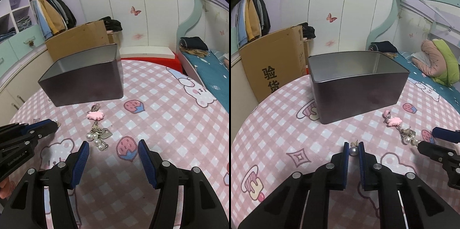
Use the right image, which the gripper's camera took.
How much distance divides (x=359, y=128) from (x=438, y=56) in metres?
1.468

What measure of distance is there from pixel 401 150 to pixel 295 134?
0.149m

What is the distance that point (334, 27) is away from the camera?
1.025 meters

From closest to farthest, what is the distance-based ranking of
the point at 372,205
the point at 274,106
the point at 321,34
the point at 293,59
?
1. the point at 372,205
2. the point at 274,106
3. the point at 293,59
4. the point at 321,34

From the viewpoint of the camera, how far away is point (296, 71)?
0.671 m

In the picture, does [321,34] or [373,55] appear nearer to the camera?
[373,55]

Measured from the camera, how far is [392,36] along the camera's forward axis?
1182 millimetres

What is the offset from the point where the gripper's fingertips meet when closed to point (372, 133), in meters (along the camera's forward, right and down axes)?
(0.017, 0.026, -0.013)

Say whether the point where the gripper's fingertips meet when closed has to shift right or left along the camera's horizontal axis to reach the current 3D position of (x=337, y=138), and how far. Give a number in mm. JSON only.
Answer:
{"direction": "left", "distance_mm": 22}

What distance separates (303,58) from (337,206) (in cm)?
97.6

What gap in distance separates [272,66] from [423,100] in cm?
82.8

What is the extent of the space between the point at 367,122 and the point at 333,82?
8.1cm

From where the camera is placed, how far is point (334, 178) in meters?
0.069

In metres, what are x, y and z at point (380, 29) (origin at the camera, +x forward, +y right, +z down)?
(1.084, 0.436, -1.162)

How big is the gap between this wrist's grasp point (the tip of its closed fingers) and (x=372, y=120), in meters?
0.053

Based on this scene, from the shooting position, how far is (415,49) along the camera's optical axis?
136.0cm

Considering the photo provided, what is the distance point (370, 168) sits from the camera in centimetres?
7.7

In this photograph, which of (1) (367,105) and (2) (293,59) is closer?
(1) (367,105)

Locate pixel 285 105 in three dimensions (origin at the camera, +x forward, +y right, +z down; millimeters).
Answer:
(177, -109, -17)

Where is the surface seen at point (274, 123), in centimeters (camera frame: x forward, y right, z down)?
(15.0, -11.7, 1.3)

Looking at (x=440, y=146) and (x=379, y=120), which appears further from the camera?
(x=379, y=120)

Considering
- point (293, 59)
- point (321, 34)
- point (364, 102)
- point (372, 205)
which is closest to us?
point (372, 205)

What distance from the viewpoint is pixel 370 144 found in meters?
0.135

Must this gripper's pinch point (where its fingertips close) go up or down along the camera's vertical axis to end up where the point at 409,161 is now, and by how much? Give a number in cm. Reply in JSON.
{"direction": "down", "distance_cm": 2.3}

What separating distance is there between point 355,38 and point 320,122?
1.459 m

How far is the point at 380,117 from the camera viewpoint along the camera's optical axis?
16.6cm

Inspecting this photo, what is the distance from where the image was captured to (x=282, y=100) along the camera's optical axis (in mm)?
184
